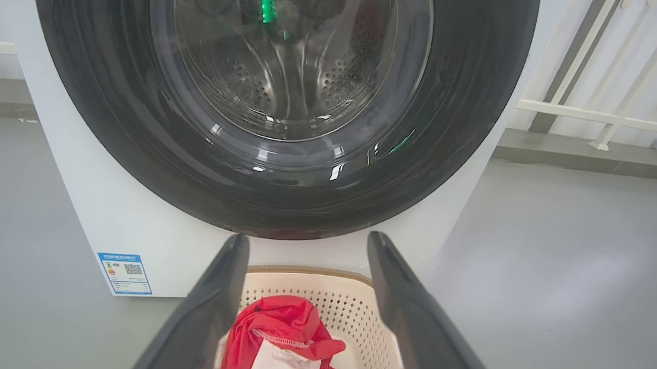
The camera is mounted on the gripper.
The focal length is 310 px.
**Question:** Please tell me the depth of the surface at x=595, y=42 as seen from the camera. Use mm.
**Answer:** From where the picture was taken, the surface at x=595, y=42 is about 1318 millimetres away.

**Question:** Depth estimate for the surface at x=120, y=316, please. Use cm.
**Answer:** Seen from the camera, the surface at x=120, y=316 lies at a depth of 50.4 centimetres.

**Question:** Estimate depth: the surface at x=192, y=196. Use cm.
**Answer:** The depth of the surface at x=192, y=196 is 37.5 centimetres.

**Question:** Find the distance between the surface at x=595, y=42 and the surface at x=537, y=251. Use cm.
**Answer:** The vector from the surface at x=595, y=42 to the surface at x=537, y=251 has a length of 106.0 centimetres.

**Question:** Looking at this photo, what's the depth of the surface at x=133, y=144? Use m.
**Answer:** The distance from the camera to the surface at x=133, y=144 is 0.329 metres.

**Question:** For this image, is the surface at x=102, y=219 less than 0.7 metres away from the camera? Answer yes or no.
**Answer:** yes

